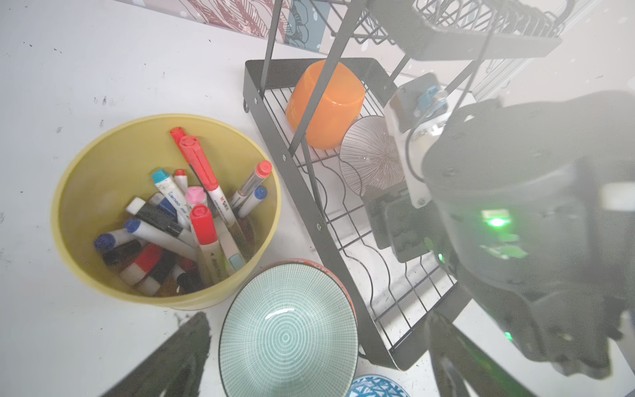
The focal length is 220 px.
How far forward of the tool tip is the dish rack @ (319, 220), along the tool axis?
Ignoring sideways offset, the dish rack @ (319, 220) is ahead of the fingertips along the gripper's pointing direction by 16.1 centimetres.
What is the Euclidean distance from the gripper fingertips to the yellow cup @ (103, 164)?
Straight-line range from the fingertips to the yellow cup @ (103, 164): 15.4 centimetres.
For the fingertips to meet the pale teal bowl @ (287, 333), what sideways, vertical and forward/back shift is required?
The end effector reaches the pale teal bowl @ (287, 333) with its fingertips after moving 2.6 centimetres left, 12.8 centimetres down and 7.9 centimetres forward.
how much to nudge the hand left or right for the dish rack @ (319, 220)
The left/right gap between the gripper fingers and the dish rack @ (319, 220) measures 0.7 centimetres right.
